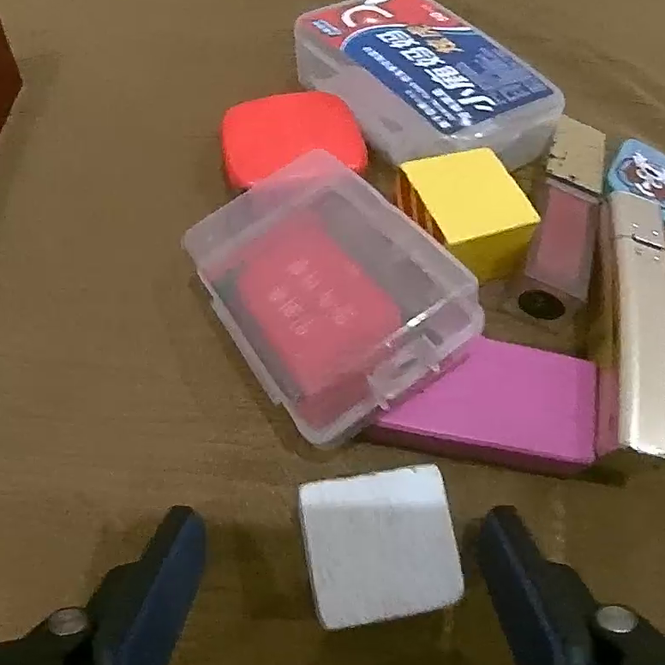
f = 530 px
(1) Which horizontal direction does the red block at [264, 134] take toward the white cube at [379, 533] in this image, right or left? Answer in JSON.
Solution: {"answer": "right"}
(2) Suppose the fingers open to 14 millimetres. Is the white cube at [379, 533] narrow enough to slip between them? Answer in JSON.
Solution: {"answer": false}
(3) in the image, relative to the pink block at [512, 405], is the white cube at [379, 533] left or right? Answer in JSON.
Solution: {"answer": "left"}
